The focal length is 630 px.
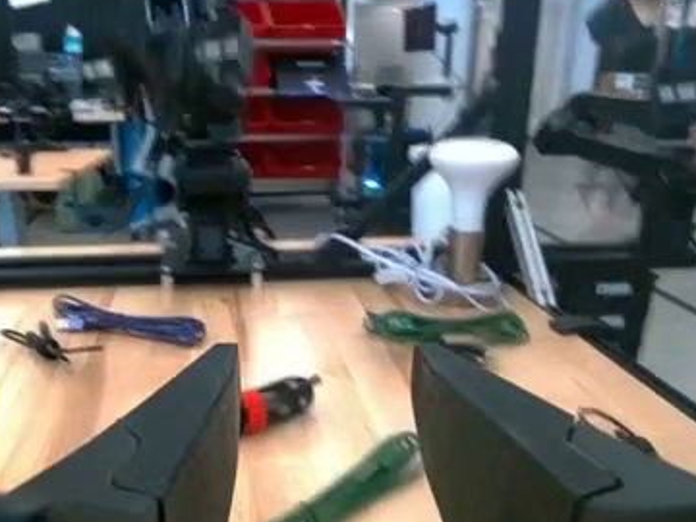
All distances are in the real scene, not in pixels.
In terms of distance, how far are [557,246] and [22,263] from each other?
27.50 inches

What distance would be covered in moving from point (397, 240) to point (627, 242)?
12.41 inches

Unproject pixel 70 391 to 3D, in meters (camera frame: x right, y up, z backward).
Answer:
(-0.226, -0.106, -0.484)

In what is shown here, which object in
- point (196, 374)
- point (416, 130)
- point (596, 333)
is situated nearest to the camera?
point (196, 374)

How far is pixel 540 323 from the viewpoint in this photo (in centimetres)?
67.0

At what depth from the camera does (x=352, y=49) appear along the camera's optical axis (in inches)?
164.07

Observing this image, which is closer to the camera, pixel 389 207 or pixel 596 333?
pixel 596 333

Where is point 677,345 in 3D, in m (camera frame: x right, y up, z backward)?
(1.440, -0.373, -2.937)

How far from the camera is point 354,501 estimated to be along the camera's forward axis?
1.221 ft

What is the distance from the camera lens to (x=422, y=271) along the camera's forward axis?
2.290 feet

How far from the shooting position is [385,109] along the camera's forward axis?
145.20 inches

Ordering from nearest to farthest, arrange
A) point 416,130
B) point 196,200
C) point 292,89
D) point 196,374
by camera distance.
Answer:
point 196,374, point 196,200, point 416,130, point 292,89

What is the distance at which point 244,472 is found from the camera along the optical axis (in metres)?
0.40

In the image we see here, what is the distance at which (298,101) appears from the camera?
415.4 cm

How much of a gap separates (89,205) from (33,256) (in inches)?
49.72

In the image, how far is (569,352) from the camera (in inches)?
23.82

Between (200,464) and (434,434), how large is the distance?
0.04 metres

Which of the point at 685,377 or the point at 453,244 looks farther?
the point at 685,377

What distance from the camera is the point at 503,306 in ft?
2.32

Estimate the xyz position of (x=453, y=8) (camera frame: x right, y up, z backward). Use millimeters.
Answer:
(724, 1776, -4532)

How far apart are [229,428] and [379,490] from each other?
324 millimetres

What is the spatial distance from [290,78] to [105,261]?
11.692 feet

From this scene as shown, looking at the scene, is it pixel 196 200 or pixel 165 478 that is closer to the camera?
pixel 165 478
